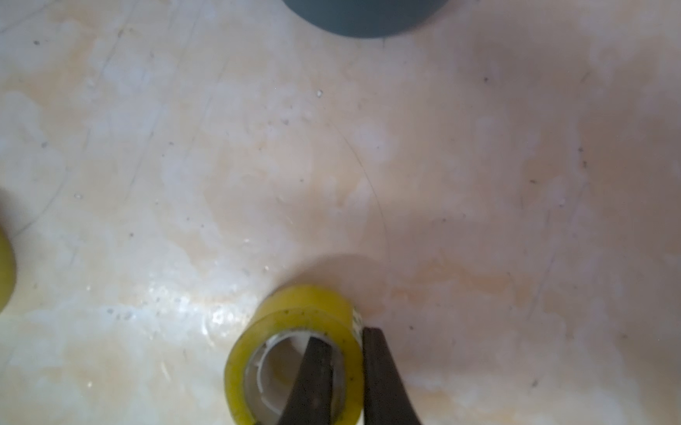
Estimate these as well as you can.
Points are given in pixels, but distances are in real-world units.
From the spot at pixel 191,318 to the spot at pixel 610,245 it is 178 mm.
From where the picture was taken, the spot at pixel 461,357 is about 113 mm away.
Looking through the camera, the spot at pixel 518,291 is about 112 mm away.
